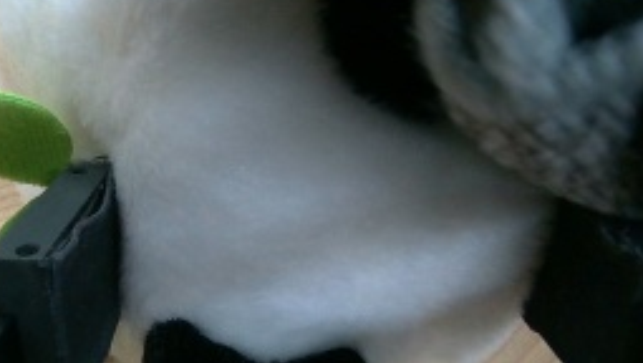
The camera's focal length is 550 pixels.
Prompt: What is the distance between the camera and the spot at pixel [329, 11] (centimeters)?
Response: Close to 7.5 cm.

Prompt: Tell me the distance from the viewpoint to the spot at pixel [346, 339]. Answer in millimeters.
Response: Its depth is about 87 mm.

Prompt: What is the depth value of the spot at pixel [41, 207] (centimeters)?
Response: Its depth is about 7.0 cm.

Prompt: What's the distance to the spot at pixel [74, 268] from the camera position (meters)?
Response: Estimated at 0.066 m.

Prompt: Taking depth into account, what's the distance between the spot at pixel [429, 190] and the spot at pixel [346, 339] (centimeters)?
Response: About 2.7 cm, straight-line.

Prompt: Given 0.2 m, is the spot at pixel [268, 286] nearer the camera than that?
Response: yes

